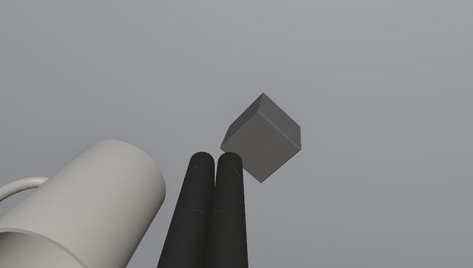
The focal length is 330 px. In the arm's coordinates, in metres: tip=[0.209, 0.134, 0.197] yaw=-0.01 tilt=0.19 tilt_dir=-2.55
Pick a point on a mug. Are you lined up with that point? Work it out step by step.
Mug: at (83, 210)
Where the gripper would land: (254, 79)
Offset right in the picture ≈ -0.096 m
Offset up in the picture ≈ -0.068 m
Picture right, in the arm's axes = (cos(yaw), sin(yaw)) = (cos(-0.01), sin(-0.01)) = (1.000, -0.010)
Picture up, in the arm's axes = (-sin(yaw), cos(yaw)) = (0.010, 1.000)
Move = offset right × picture right + offset up × picture up = -0.096 × (1.000, -0.010) + (-0.068) × (0.010, 1.000) = (-0.097, -0.067) m
New position = tip + move = (0.209, 0.134) + (-0.097, -0.067) = (0.112, 0.067) m
Length of the move = √((-0.097)² + (-0.067)²) = 0.118 m
Lined up (within 0.02 m)? 0.118 ≥ 0.02, so no
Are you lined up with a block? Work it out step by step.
Block: at (263, 138)
Where the gripper would land: (254, 79)
Offset right in the picture ≈ 0.011 m
Offset up in the picture ≈ -0.029 m
Picture right, in the arm's axes = (cos(yaw), sin(yaw)) = (cos(-0.01), sin(-0.01)) = (1.000, -0.010)
Picture up, in the arm's axes = (-sin(yaw), cos(yaw)) = (0.010, 1.000)
Move = offset right × picture right + offset up × picture up = 0.011 × (1.000, -0.010) + (-0.029) × (0.010, 1.000) = (0.011, -0.029) m
New position = tip + move = (0.209, 0.134) + (0.011, -0.029) = (0.220, 0.105) m
Length of the move = √(0.011² + (-0.029)²) = 0.031 m
Lined up (within 0.02 m)? 0.031 ≥ 0.02, so no
